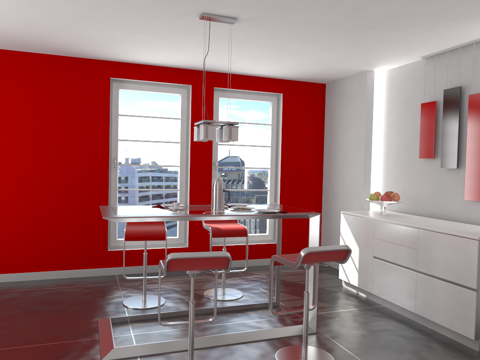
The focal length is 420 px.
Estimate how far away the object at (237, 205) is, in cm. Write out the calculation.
Edge pixels: (226, 204), (248, 205)
True size ≈ 20.8 cm
Apparent size = sqrt((248 - 226)^2 + (205 - 204)^2) = 22 px
Depth = focal length * true size / apparent size = 420 * 20.8 / 22 = 397.1 cm
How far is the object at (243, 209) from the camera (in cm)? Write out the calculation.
Edge pixels: (229, 208), (252, 209)
True size ≈ 19.5 cm
Apparent size = sqrt((252 - 229)^2 + (209 - 208)^2) = 23 px
Depth = focal length * true size / apparent size = 420 * 19.5 / 23 = 356.1 cm
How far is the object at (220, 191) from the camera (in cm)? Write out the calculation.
Edge pixels: (218, 176), (218, 211)
True size ≈ 29.8 cm
Apparent size = 211 - 176 = 35 px
Depth = focal length * true size / apparent size = 420 * 29.8 / 35 = 357.6 cm
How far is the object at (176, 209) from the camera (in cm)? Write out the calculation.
Edge pixels: (169, 208), (185, 209)
True size ≈ 13.1 cm
Apparent size = sqrt((185 - 169)^2 + (209 - 208)^2) = 16 px
Depth = focal length * true size / apparent size = 420 * 13.1 / 16 = 343.9 cm
